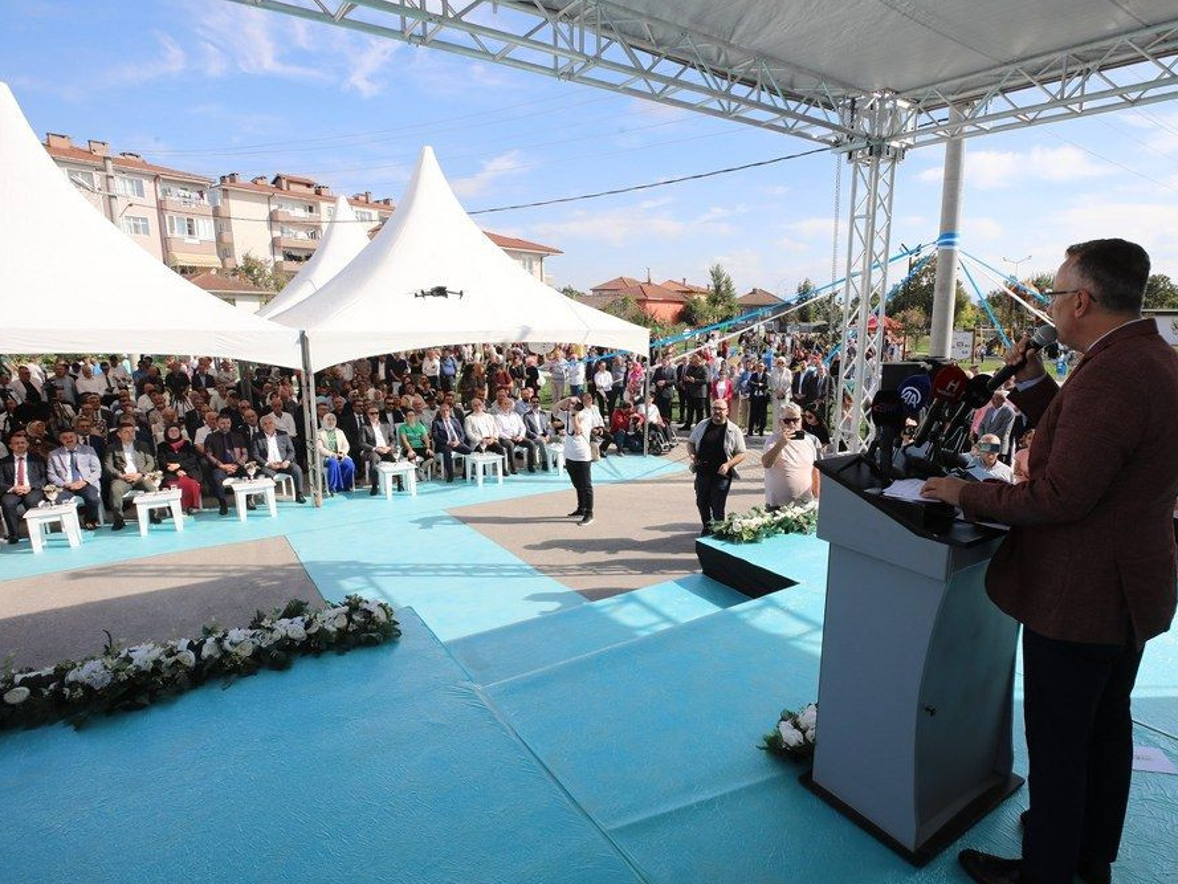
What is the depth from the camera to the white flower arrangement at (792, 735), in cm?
281.2
